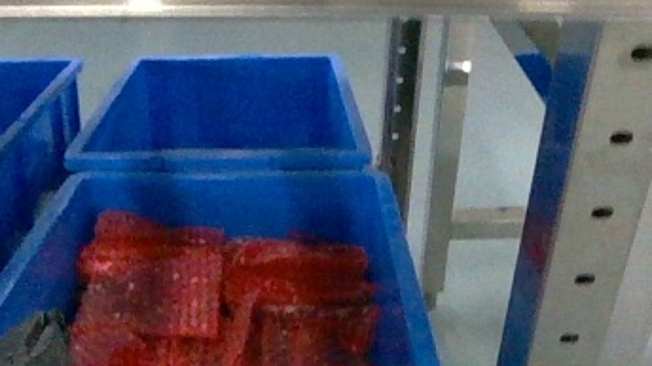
Question: Along the approach vector, what's the offset from the TCP to the perforated post seen at 590,260? Answer in mm. Leave out the unit.
Answer: 282

Question: Which way is the perforated post seen at 590,260 from the gripper, left or right?
Answer: right

